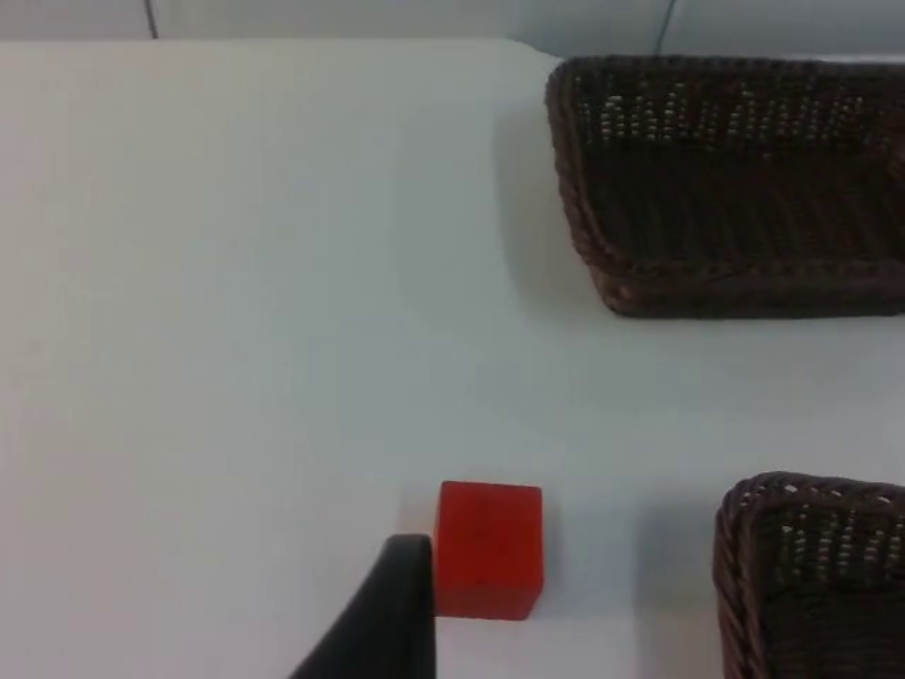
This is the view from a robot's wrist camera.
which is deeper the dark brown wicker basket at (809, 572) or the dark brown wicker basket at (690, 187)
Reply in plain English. Of the dark brown wicker basket at (809, 572) and the dark brown wicker basket at (690, 187), the one sitting further away is the dark brown wicker basket at (690, 187).
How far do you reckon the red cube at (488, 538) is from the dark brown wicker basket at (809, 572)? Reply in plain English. In the real scene, the red cube at (488, 538) and the dark brown wicker basket at (809, 572) are separated by 166 mm, point to point.
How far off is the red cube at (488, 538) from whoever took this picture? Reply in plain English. The red cube at (488, 538) is at a depth of 391 mm.
